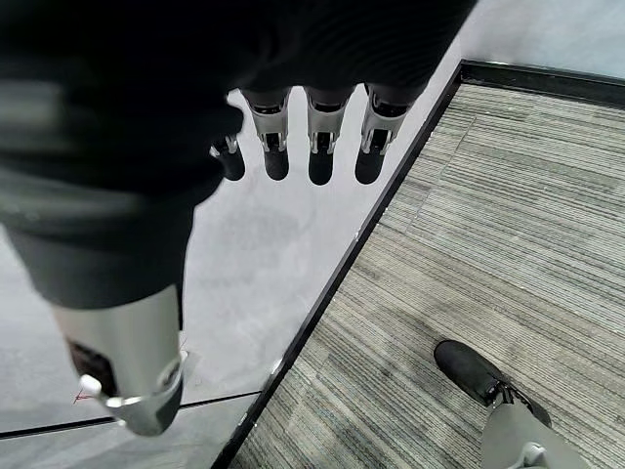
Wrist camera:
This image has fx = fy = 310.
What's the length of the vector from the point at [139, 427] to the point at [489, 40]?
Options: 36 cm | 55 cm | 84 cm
84 cm
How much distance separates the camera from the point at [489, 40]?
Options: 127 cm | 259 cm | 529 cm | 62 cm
62 cm
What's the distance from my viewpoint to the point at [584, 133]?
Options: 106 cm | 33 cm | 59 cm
59 cm
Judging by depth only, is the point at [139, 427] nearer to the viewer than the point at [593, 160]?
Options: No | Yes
Yes
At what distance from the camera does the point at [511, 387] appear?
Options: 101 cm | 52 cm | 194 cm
52 cm
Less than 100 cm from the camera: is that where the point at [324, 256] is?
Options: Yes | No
Yes
